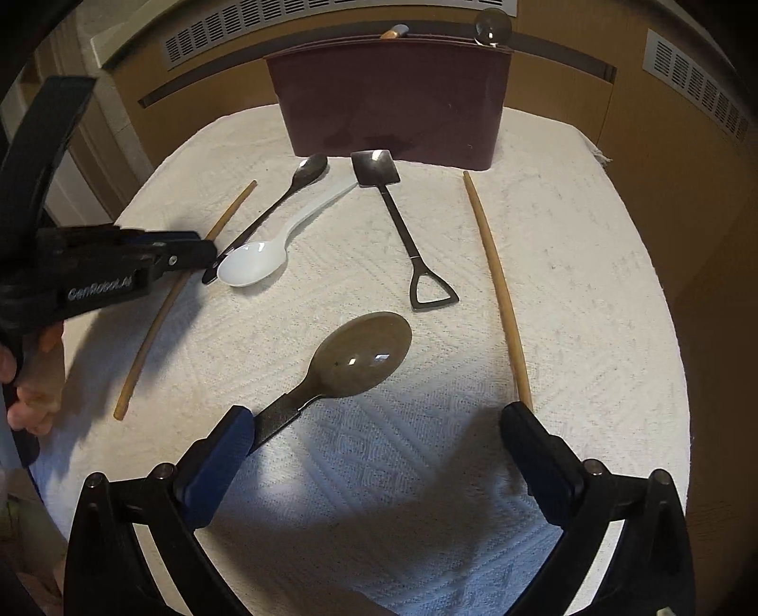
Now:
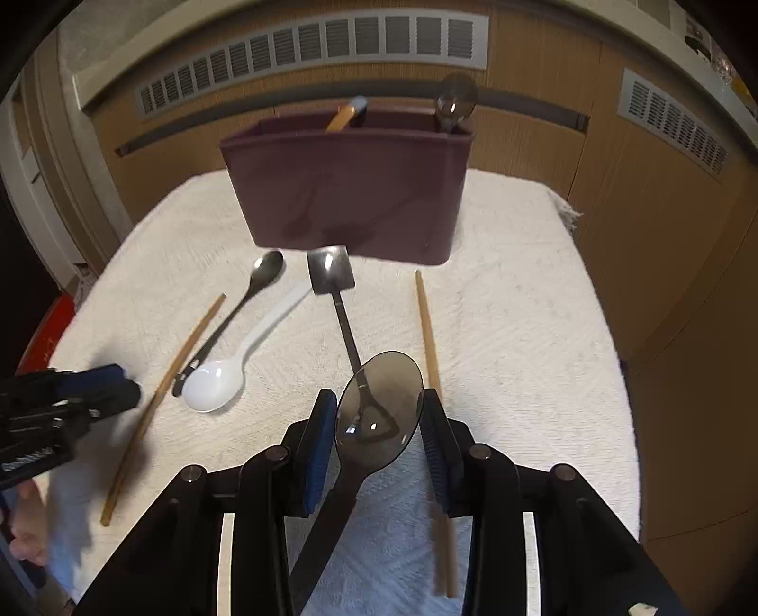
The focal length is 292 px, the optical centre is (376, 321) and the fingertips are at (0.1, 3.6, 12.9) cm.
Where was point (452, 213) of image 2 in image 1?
[494, 125]
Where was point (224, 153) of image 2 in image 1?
[270, 64]
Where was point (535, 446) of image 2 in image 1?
[592, 332]
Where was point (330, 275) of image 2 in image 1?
[375, 171]
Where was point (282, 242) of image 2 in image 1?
[322, 151]
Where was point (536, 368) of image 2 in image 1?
[585, 262]
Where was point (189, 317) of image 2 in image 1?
[226, 214]
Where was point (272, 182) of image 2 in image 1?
[318, 90]
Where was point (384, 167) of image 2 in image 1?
[431, 74]
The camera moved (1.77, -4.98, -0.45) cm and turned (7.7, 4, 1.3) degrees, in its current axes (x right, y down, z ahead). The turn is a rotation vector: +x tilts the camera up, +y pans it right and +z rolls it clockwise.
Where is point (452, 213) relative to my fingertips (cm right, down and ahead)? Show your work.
Match in image 1: (494, 125)
Lens distortion: too large to triangulate
Depth ≈ 18.8 cm
Right of the camera ≈ 5.2 cm
Down from the camera ≈ -7.5 cm
Offset = (right, down, depth) - fingertips = (5.2, -7.5, 18.8) - (0.1, 3.6, 12.9) = (5.1, -11.1, 5.9) cm
Would closing now pinch that exact spot? no
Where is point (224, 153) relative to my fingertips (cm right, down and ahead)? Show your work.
Match in image 1: (270, 64)
Lens distortion: too large to triangulate
Depth ≈ 17.3 cm
Right of the camera ≈ -11.6 cm
Down from the camera ≈ -12.8 cm
Offset = (right, down, depth) - fingertips = (-11.6, -12.8, 17.3) - (0.1, 3.6, 12.9) = (-11.7, -16.4, 4.4) cm
Would closing now pinch that exact spot? no
